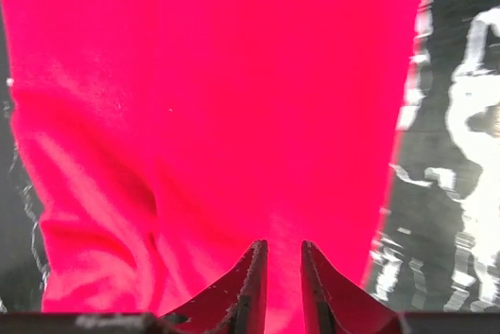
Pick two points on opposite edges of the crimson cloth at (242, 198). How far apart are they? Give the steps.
Real span ≈ 17.7 cm
Edges: (41, 198), (383, 198)
Span in pixels = 383 - 41 = 342 px
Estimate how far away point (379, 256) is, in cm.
19.8
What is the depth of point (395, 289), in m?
0.20
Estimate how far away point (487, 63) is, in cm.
16.3
